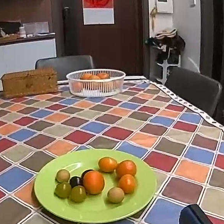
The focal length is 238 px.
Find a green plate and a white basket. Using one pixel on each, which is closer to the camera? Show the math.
Green plate: at (139, 201), depth ≈ 36.8 cm
White basket: at (95, 83), depth ≈ 91.8 cm
Compare the depths: 36.8 < 91.8
Answer: green plate
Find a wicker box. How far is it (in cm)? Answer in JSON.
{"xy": [29, 83], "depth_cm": 103.1}
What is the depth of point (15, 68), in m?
1.976
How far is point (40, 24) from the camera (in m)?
2.017
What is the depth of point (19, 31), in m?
2.006
